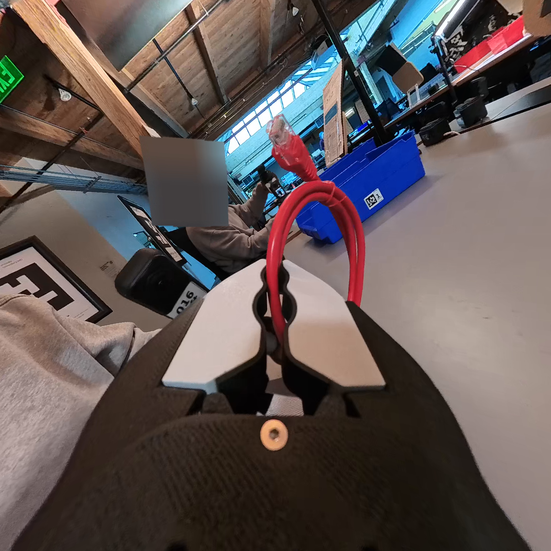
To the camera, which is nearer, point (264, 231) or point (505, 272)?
point (505, 272)

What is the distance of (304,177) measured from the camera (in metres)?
0.14

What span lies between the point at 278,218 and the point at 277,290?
0.04m

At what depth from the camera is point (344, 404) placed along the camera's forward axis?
0.06 meters

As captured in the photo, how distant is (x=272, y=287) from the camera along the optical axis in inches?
4.66

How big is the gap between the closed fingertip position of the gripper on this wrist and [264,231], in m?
1.00

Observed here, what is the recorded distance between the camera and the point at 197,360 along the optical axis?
7.1 cm

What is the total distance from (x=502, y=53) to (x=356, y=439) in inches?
96.67

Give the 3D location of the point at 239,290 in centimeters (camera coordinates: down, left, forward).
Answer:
(0.7, 1.6, 10.2)

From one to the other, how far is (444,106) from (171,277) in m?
0.87

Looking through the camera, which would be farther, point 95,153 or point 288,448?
point 95,153

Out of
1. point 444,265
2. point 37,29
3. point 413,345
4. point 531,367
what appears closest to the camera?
point 531,367

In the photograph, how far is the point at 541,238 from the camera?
0.21 meters

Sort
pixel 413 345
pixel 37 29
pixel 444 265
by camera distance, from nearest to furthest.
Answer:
pixel 413 345 < pixel 444 265 < pixel 37 29

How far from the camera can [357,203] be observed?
52.7cm

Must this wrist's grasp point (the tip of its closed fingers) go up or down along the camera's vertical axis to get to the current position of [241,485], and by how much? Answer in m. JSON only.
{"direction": "down", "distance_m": 0.046}

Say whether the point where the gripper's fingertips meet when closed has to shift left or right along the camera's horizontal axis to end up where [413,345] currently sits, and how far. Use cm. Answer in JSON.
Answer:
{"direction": "right", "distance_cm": 12.4}

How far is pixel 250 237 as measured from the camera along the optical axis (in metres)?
1.15

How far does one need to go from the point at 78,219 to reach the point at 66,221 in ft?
0.52

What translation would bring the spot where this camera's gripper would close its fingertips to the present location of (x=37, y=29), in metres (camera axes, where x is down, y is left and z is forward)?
(-1.660, 1.612, 1.422)

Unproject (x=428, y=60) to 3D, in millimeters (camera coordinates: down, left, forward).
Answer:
(-4450, -3169, 4776)

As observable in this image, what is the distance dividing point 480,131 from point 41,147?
5.01 meters

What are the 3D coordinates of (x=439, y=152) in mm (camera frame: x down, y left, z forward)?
(-329, -437, 616)

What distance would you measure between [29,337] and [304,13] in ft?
23.73

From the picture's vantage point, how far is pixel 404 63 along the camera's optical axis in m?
2.17

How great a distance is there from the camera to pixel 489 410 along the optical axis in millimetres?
140

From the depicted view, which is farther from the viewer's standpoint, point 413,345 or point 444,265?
point 444,265
